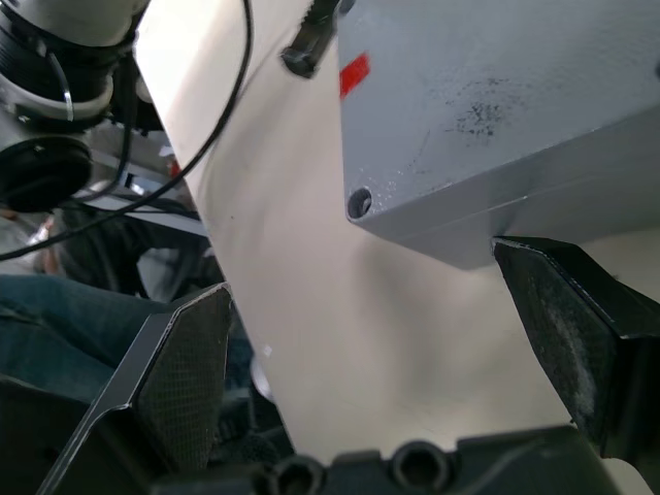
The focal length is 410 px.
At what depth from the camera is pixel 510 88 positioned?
0.233 ft

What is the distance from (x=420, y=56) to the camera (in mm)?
91

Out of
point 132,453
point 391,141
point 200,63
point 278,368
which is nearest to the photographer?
point 132,453

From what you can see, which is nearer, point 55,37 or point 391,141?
point 391,141

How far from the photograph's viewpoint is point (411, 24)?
0.096 m

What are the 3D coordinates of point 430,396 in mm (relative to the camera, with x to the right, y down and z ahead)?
(30, 47, 124)

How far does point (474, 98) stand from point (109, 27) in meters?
0.203

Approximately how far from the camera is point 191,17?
14.82 inches

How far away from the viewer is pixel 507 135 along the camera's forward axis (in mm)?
69

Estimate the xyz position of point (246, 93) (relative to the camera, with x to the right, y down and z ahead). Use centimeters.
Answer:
(-5.6, -10.0, 26.8)

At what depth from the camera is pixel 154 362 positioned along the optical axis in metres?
0.068

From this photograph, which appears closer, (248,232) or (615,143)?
(615,143)

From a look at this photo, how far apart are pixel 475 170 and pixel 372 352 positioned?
3.46 inches

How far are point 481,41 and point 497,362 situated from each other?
0.083 metres

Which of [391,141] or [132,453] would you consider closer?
[132,453]

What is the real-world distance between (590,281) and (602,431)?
0.080ft

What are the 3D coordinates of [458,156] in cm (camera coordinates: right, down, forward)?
(2.4, -1.6, 7.6)

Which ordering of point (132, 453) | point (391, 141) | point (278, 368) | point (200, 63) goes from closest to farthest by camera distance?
1. point (132, 453)
2. point (391, 141)
3. point (278, 368)
4. point (200, 63)

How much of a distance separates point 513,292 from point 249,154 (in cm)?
18.6

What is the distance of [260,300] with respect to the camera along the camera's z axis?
0.195m

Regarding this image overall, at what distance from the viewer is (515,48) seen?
7.4cm

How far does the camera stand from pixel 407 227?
9.3 cm
